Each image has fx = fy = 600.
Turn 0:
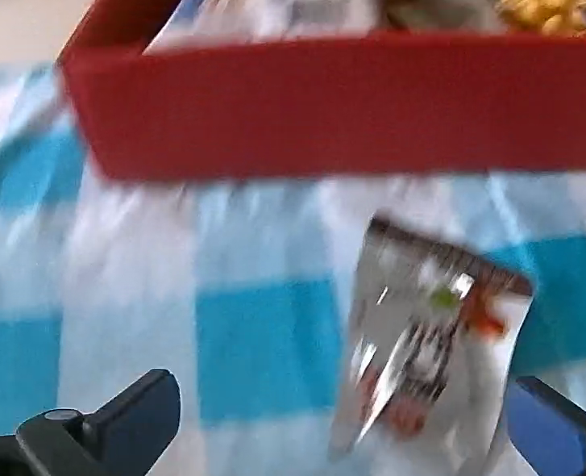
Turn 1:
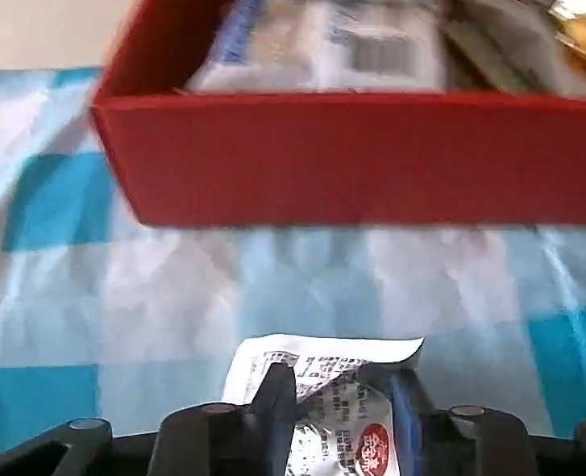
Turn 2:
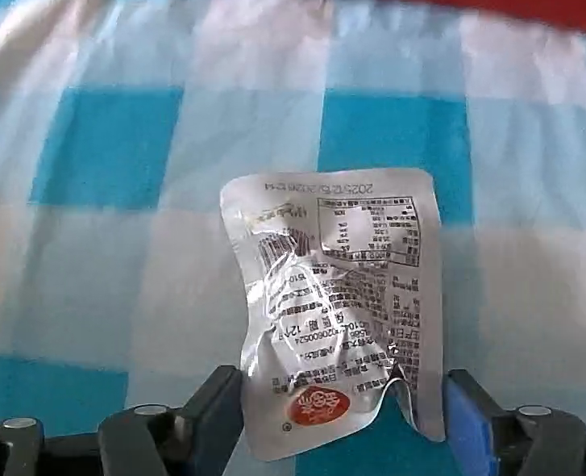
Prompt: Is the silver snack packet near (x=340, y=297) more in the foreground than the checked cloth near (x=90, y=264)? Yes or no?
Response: yes

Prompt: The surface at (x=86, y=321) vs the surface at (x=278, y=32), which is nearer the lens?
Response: the surface at (x=86, y=321)

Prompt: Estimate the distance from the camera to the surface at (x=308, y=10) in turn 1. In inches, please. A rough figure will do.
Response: 9 inches

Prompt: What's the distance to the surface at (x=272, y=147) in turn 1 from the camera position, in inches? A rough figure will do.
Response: 8 inches

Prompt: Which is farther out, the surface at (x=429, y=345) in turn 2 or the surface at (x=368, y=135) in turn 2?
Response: the surface at (x=368, y=135) in turn 2

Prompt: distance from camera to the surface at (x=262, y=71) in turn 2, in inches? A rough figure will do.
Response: 9 inches

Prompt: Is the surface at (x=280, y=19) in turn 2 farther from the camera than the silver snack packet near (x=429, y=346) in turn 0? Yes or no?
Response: yes

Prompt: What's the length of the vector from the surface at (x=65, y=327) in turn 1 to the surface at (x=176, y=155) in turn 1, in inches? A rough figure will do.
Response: 3 inches

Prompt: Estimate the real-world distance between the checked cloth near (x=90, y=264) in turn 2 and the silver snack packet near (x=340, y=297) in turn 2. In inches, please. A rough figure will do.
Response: 4 inches

